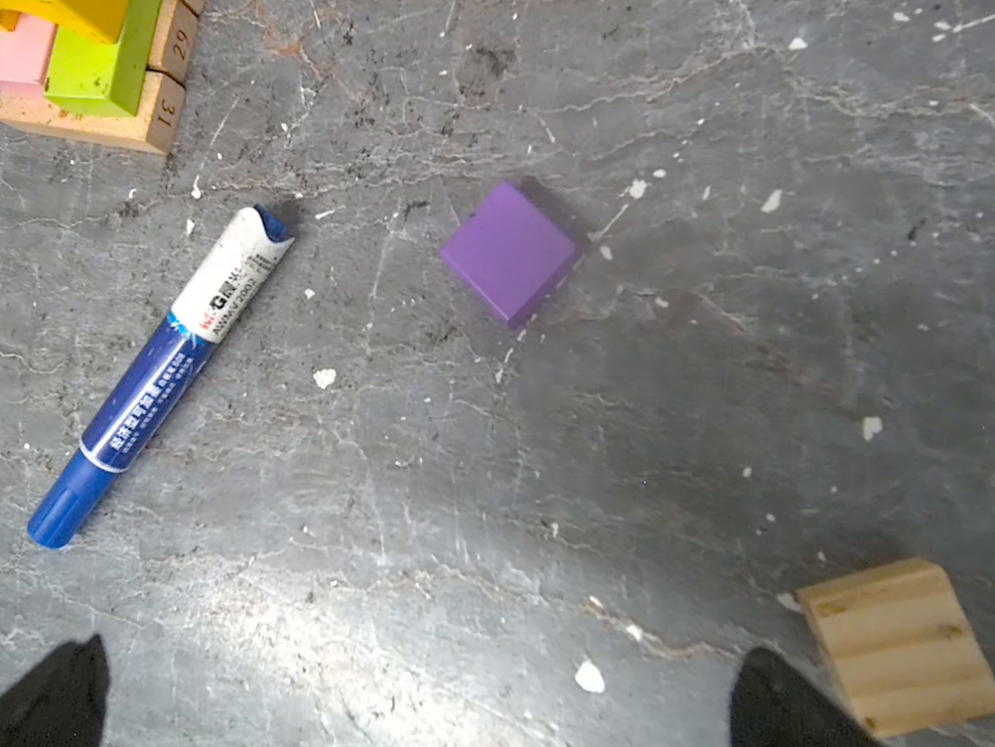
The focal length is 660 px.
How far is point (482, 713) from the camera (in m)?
0.189
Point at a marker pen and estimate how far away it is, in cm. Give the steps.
Position in the image: (164, 367)
Edge pixels: (38, 545), (273, 216)
Size in pixels = sqrt((273 - 38)^2 + (545 - 216)^2) = 404 px
Physical size ≈ 13.0 cm
Depth = focal length * physical size / size in pixels = 660 * 13.0 / 404 = 21.2 cm
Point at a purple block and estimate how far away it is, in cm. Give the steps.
Position in the image: (509, 248)
Edge pixels: (469, 217), (549, 289)
Size in pixels = sqrt((549 - 469)^2 + (289 - 217)^2) = 108 px
Physical size ≈ 3.1 cm
Depth = focal length * physical size / size in pixels = 660 * 3.1 / 108 = 18.9 cm
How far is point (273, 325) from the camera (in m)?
0.228
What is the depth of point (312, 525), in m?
0.212
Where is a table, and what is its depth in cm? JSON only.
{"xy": [845, 60], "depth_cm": 19.0}
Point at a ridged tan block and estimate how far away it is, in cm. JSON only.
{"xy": [898, 642], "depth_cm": 15.3}
